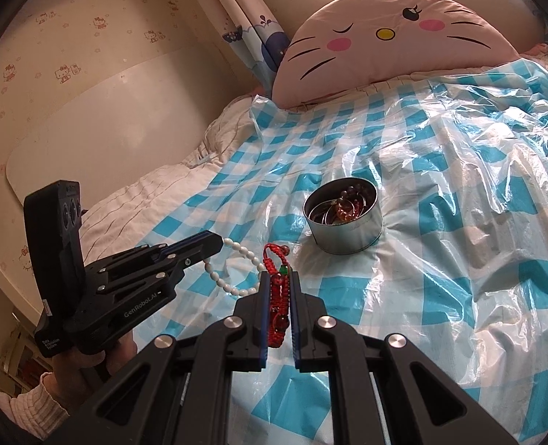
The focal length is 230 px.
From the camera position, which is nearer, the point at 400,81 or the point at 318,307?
the point at 318,307

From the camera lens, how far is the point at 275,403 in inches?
5.27

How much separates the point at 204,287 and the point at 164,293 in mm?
210

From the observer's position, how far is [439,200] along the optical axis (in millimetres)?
209

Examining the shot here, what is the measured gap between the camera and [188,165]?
847mm

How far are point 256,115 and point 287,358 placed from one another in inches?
31.12

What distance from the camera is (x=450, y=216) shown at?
0.620 feet

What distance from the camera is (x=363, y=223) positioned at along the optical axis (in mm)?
237

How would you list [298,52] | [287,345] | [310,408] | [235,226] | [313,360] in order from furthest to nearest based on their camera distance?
1. [298,52]
2. [235,226]
3. [287,345]
4. [310,408]
5. [313,360]

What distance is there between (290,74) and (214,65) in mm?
585

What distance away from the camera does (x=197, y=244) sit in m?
0.179

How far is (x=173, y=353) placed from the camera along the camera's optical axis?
6.2 centimetres

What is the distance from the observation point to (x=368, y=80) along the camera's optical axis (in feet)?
2.307

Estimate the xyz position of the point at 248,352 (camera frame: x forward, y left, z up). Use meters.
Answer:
(0.068, 0.009, -0.045)

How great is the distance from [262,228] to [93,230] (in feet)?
1.439

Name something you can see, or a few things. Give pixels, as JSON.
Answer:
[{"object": "red cord", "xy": [279, 301]}]

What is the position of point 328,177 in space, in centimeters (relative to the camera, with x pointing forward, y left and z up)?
(38.4, -9.7, 8.0)

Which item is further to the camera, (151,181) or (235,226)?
(151,181)
